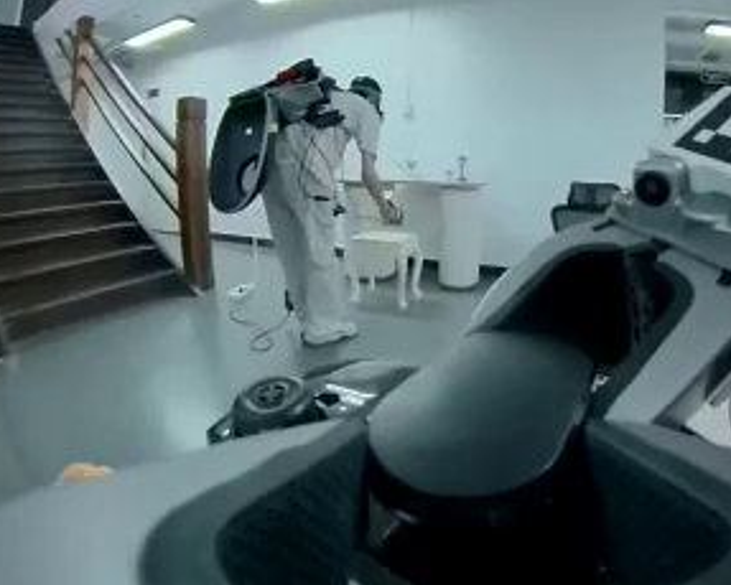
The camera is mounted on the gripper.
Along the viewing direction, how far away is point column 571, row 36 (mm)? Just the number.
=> 2067
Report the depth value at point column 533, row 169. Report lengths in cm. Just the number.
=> 248.6
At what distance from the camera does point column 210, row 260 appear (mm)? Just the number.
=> 2690
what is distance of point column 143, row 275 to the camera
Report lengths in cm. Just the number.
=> 261.1
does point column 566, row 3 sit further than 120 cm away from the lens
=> yep
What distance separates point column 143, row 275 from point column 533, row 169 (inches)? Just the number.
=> 111.7
